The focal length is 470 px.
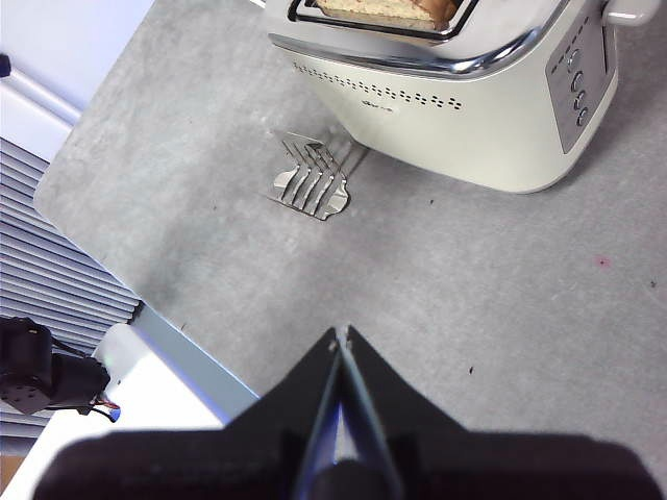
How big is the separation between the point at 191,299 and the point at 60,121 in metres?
1.053

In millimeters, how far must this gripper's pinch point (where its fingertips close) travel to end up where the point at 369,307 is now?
334

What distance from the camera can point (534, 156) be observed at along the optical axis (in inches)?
13.90

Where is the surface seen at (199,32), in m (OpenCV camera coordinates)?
(-0.240, -0.365, 0.798)

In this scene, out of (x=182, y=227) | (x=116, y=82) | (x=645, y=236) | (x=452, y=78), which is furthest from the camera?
(x=116, y=82)

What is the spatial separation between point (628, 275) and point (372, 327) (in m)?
0.215

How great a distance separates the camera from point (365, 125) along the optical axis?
1.442ft

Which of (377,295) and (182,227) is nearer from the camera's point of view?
(377,295)

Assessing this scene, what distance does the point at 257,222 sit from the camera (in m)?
0.572

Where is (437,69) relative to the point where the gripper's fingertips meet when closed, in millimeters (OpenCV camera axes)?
(58, -140, 167)

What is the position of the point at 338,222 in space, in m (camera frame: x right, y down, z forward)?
(-0.004, -0.028, 0.512)

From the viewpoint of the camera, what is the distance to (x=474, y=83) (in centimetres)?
28.4

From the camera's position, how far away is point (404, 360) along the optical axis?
41.9cm

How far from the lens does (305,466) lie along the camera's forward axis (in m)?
0.076

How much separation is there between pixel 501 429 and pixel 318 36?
0.329 m

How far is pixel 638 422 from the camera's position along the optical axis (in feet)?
1.055

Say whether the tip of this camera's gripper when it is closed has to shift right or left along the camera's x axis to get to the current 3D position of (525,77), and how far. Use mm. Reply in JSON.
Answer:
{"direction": "right", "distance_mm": 109}

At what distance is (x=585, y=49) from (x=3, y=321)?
57.0 cm

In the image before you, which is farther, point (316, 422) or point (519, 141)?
point (519, 141)

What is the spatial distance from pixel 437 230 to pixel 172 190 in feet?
1.347

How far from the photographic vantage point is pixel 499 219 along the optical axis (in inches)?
16.63

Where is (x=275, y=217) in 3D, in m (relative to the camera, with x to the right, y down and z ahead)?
(-0.079, -0.037, 0.560)

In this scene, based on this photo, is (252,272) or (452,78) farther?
(252,272)

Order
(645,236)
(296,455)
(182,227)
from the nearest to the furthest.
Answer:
(296,455) → (645,236) → (182,227)

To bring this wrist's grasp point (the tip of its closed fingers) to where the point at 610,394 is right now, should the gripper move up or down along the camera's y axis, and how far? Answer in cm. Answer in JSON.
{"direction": "down", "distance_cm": 7.4}

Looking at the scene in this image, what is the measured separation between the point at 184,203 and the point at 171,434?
63.3 cm

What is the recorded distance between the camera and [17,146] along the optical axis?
1.290 m
